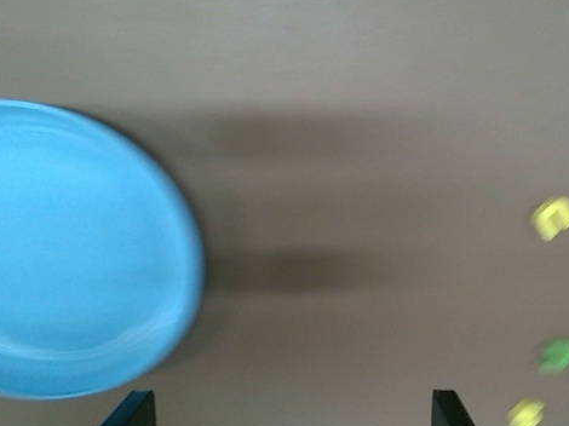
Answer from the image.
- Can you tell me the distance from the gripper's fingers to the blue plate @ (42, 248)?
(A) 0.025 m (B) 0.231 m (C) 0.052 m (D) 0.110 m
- (B) 0.231 m
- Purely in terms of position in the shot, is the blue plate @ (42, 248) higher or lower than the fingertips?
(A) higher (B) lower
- (A) higher
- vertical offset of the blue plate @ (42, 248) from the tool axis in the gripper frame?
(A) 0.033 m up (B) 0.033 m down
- (A) 0.033 m up
